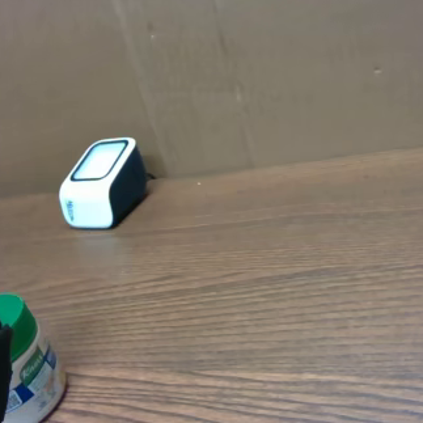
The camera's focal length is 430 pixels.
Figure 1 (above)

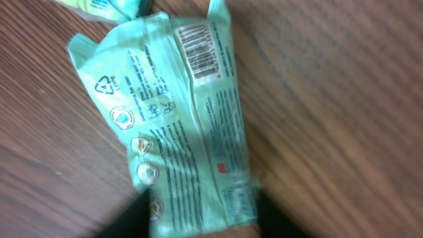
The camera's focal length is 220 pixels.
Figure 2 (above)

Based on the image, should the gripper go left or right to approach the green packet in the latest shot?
left

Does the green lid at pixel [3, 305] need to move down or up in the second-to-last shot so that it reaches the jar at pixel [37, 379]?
down

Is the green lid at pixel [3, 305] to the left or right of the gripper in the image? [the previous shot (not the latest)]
left

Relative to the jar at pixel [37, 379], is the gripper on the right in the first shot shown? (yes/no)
yes

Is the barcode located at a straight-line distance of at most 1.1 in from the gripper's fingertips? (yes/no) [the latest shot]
no

